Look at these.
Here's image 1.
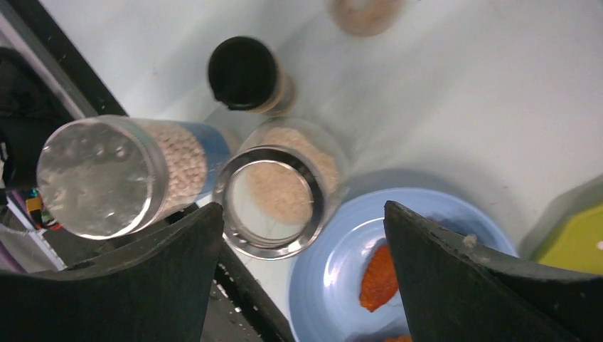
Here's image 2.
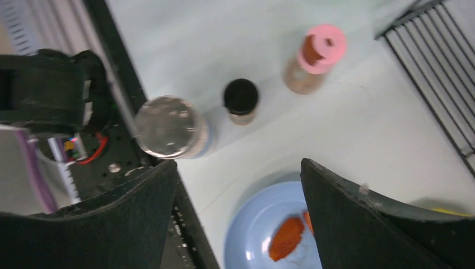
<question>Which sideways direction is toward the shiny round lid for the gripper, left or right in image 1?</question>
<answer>left</answer>
